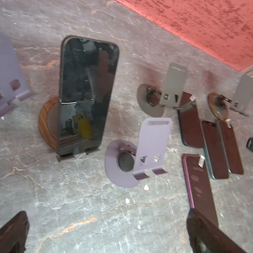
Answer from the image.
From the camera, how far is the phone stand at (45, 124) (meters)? That's 0.250 meters.
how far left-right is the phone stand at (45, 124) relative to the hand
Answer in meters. Best guess: 0.093 meters to the left.
